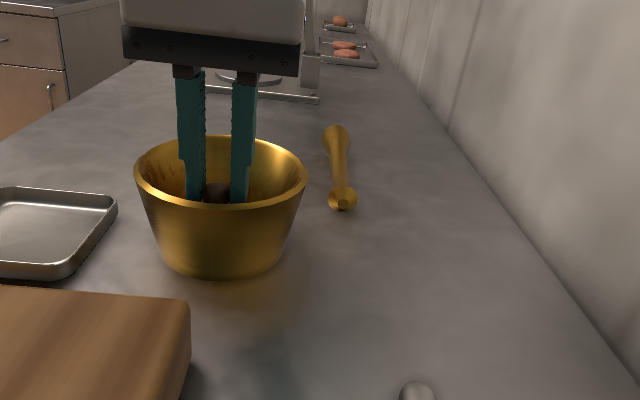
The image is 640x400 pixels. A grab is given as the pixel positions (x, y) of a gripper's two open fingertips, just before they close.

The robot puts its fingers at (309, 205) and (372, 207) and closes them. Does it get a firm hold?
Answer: Yes

